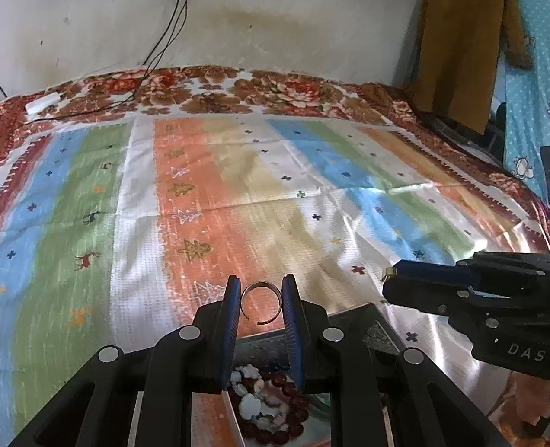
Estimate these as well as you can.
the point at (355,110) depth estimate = 101.7cm
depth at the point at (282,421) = 16.8cm
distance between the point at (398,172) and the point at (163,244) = 58.8cm
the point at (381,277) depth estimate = 32.8cm
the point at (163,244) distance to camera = 31.7cm
